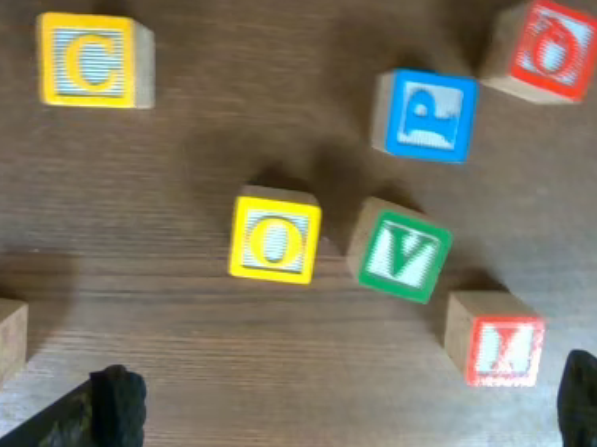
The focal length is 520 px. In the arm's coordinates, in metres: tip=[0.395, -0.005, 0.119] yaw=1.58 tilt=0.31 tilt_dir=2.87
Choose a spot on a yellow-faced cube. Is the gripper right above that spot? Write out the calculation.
Yellow-faced cube: at (275, 238)
Where the gripper would land: (307, 259)
Offset right in the picture ≈ -0.012 m
Offset up in the picture ≈ 0.008 m
Picture right, in the arm's axes = (cos(yaw), sin(yaw)) = (cos(1.58), sin(1.58)) = (-0.009, 1.000)
Picture up, in the arm's axes = (-sin(yaw), cos(yaw)) = (-1.000, -0.009)
Move = offset right · picture right + offset up · picture up = -0.012 · (-0.009, 1.000) + 0.008 · (-1.000, -0.009) = (-0.008, -0.012) m
Target = tip + move = (0.395, -0.005) + (-0.008, -0.012) = (0.387, -0.017) m
Distance to move = √((-0.008)² + (-0.012)²) = 0.014 m
Lined up (within 0.02 m)? 0.014 < 0.02, so yes
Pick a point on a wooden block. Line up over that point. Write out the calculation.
Wooden block: at (494, 338)
Where the gripper would land: (307, 259)
Offset right in the picture ≈ 0.075 m
Offset up in the picture ≈ -0.034 m
Picture right, in the arm's axes = (cos(yaw), sin(yaw)) = (cos(1.58), sin(1.58)) = (-0.009, 1.000)
Picture up, in the arm's axes = (-sin(yaw), cos(yaw)) = (-1.000, -0.009)
Move = offset right · picture right + offset up · picture up = 0.075 · (-0.009, 1.000) + (-0.034) · (-1.000, -0.009) = (0.033, 0.075) m
Target = tip + move = (0.395, -0.005) + (0.033, 0.075) = (0.428, 0.070) m
Distance to move = √(0.033² + 0.075²) = 0.082 m
Lined up already (within 0.02 m)? 0.082 ≥ 0.02, so no
